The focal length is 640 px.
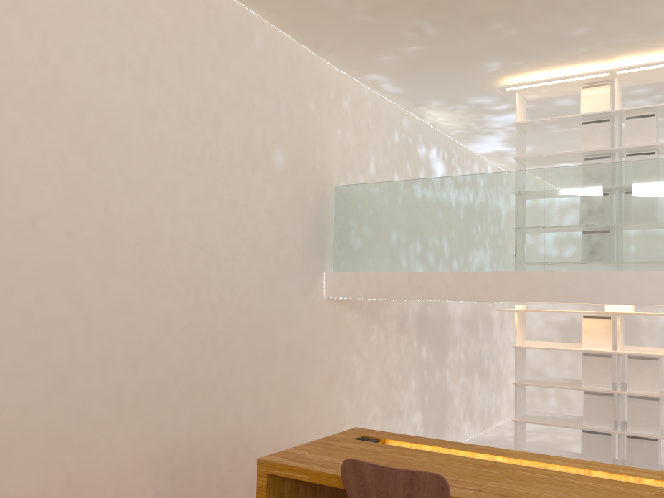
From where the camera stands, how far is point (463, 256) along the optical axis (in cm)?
494

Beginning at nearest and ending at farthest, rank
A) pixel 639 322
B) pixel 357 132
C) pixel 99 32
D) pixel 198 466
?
pixel 99 32 < pixel 198 466 < pixel 357 132 < pixel 639 322

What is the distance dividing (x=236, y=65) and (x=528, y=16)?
2144 millimetres

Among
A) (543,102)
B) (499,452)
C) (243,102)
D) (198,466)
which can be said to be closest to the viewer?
(499,452)

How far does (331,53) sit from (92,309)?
3.06m

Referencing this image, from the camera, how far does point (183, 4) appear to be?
413 centimetres

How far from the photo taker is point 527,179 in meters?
4.72

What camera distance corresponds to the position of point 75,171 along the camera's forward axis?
3435mm

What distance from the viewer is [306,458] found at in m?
2.48

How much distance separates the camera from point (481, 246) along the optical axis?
487 cm

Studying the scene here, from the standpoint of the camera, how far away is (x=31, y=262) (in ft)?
10.5

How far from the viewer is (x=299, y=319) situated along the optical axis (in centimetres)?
515

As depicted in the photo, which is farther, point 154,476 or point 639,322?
point 639,322

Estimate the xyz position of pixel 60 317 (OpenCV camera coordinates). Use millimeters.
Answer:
(-1415, 355, 3340)

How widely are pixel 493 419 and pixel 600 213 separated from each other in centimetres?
557

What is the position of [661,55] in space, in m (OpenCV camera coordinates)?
(2.73, -1.60, 5.22)

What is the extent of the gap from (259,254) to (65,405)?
71.1 inches

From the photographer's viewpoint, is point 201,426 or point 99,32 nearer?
point 99,32

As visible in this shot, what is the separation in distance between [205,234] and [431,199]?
1885 mm

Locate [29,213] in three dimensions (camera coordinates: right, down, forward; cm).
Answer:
(-151, -18, 321)

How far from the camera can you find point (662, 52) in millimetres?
5159

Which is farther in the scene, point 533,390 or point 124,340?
point 533,390

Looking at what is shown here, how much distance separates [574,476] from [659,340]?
7505 mm
